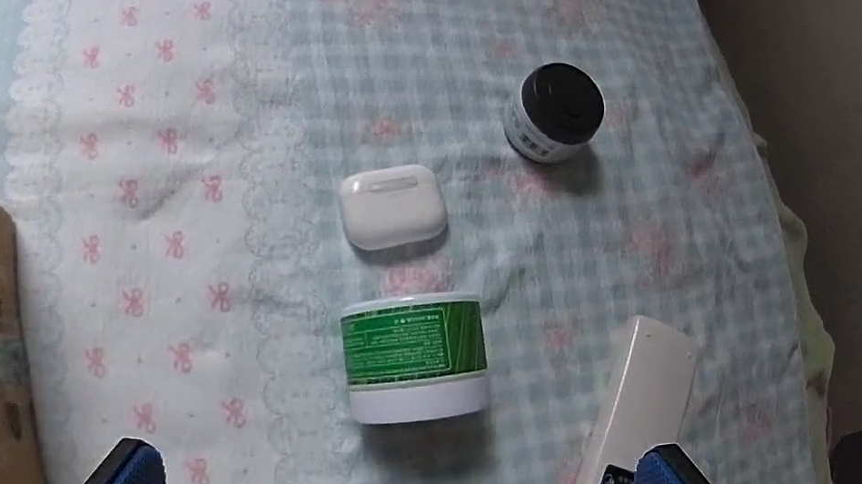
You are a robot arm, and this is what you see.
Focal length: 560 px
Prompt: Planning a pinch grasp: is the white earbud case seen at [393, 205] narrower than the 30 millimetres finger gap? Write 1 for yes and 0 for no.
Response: 0

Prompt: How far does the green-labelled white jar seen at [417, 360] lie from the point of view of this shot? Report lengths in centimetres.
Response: 25.6

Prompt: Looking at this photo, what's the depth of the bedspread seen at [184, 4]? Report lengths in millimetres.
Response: 316

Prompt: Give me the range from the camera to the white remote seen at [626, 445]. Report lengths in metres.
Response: 0.337

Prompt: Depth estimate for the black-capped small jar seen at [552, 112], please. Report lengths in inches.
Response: 13.2

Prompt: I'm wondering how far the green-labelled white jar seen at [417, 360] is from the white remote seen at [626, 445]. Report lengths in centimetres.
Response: 17.6

